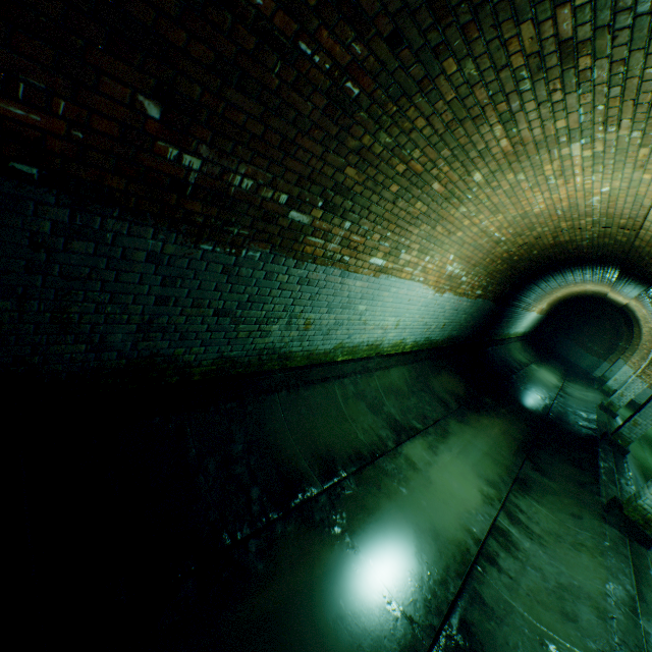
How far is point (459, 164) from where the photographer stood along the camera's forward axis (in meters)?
3.50

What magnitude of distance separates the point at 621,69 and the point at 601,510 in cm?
694

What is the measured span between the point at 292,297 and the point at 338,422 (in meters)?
2.23

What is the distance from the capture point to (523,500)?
5.62m

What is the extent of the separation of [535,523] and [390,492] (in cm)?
269

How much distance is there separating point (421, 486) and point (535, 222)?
4.89 m

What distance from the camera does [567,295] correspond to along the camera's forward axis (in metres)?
18.8

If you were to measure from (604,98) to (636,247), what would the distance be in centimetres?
519

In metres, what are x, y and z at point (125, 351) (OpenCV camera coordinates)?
(-1.67, 0.22, 2.72)

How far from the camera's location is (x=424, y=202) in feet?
12.9

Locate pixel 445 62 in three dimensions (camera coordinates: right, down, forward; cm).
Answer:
(83, -183, 227)

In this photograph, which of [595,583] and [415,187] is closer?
[415,187]

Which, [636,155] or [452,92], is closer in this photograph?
[452,92]

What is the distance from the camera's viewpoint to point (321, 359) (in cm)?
504

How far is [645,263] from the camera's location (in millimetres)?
7023

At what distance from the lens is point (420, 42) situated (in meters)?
2.09

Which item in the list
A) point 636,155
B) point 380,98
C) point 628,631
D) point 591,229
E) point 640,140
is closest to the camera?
point 380,98

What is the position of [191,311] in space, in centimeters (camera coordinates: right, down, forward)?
(-120, -13, 290)

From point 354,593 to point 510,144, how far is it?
4.71 m

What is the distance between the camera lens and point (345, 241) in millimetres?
3641

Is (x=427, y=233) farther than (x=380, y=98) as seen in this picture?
Yes

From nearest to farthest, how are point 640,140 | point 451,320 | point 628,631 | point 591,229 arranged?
point 640,140 → point 628,631 → point 591,229 → point 451,320

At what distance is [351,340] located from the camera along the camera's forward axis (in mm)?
5328
